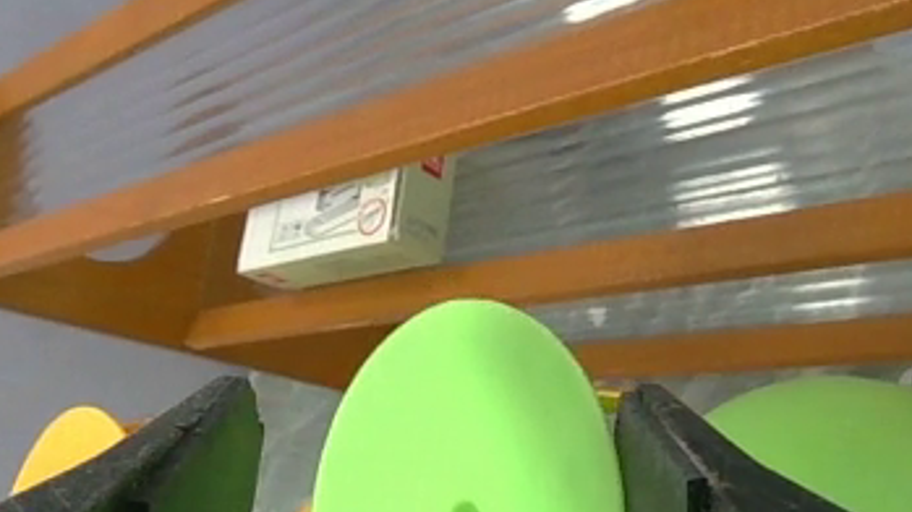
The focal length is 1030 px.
(1) If the gripper were to line up with the white box at pixel (380,223), would it shift left or right? Answer in a sentence.
Solution: To line up with the white box at pixel (380,223), the gripper must shift left.
